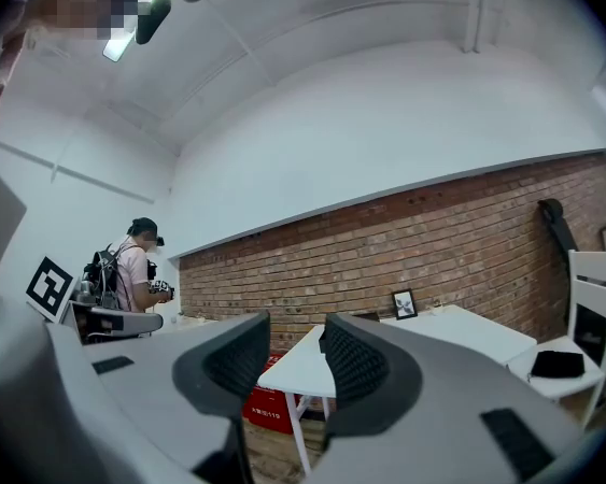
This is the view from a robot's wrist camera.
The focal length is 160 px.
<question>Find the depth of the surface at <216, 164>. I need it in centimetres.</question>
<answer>The surface at <216, 164> sits about 143cm away.</answer>
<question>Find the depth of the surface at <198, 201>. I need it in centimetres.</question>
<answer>The surface at <198, 201> sits about 143cm away.</answer>
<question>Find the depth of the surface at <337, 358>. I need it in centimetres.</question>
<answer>The surface at <337, 358> sits about 8cm away.</answer>
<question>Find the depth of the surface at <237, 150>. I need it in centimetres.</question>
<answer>The surface at <237, 150> sits about 134cm away.</answer>
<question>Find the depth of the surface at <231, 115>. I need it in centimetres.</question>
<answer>The surface at <231, 115> sits about 155cm away.</answer>
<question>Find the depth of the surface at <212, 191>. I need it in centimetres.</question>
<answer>The surface at <212, 191> sits about 136cm away.</answer>
